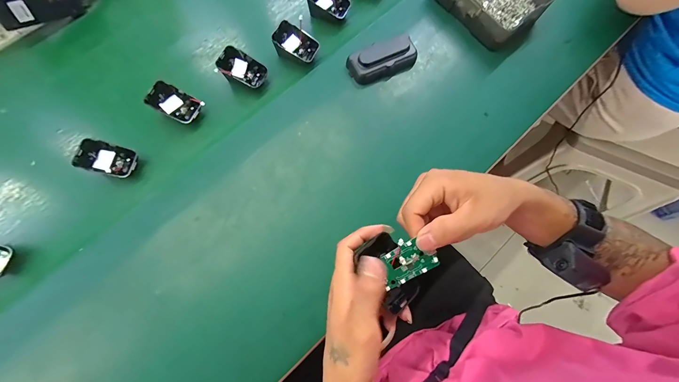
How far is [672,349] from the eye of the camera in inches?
10.07

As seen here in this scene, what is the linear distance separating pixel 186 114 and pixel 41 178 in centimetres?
22.6

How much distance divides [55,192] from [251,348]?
1.183 ft

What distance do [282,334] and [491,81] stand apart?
50.7 cm

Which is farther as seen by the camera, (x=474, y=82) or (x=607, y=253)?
(x=474, y=82)

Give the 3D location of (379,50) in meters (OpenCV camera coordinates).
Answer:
(0.061, -0.217, 0.454)

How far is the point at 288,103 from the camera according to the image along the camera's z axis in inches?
18.05

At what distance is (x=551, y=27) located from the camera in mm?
509

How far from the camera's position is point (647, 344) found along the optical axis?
0.280 m

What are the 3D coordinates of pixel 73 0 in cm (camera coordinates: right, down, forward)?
(-45.3, -32.5, 50.2)

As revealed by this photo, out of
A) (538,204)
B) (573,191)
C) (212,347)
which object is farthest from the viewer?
(573,191)

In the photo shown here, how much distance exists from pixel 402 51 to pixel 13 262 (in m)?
0.627

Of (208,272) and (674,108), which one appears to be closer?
(208,272)

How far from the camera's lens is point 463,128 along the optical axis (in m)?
0.492

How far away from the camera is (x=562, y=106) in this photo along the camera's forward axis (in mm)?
678

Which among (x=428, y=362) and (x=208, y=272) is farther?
(x=428, y=362)

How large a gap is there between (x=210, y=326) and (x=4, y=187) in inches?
14.64

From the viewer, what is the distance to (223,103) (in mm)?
462

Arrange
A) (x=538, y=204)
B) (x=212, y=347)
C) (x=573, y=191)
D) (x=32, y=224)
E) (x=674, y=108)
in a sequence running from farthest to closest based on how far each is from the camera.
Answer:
1. (x=573, y=191)
2. (x=674, y=108)
3. (x=32, y=224)
4. (x=212, y=347)
5. (x=538, y=204)

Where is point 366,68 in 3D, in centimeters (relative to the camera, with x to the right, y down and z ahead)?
(4.1, -18.4, 44.5)

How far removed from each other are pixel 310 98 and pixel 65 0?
0.451 metres

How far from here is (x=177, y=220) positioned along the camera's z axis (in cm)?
39.6

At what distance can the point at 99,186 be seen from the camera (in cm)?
42.6
